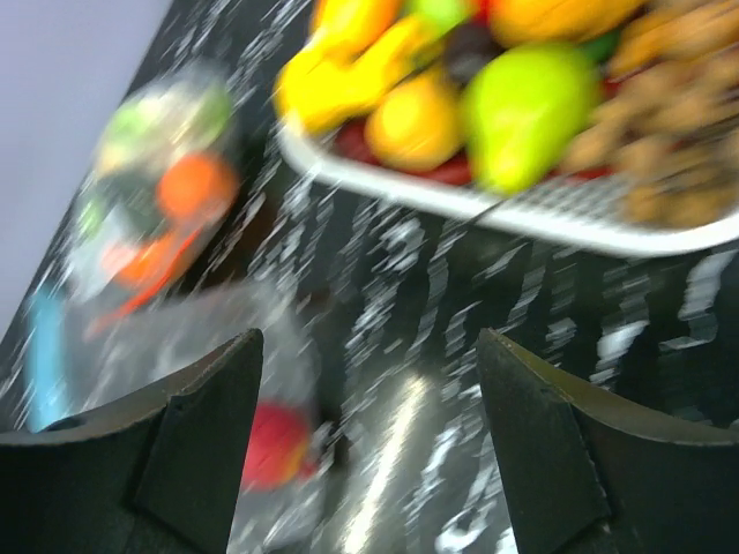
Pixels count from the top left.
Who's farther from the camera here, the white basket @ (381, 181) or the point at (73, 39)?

the point at (73, 39)

